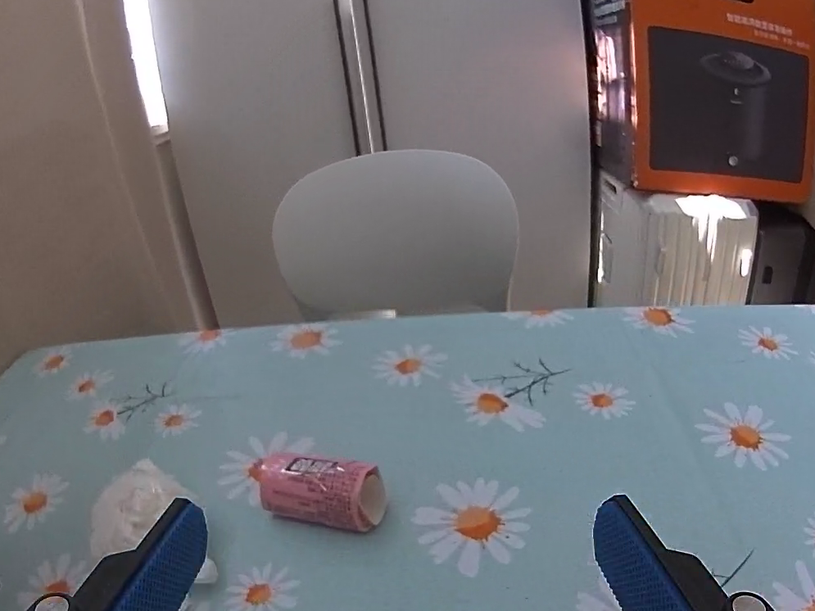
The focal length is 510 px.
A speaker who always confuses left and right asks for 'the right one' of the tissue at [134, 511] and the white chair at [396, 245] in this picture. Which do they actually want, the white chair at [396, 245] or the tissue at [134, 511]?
the tissue
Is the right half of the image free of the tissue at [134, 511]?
yes
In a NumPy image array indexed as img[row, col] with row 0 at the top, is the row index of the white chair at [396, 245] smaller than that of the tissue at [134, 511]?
yes
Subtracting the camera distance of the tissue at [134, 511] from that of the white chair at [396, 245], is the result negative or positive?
positive
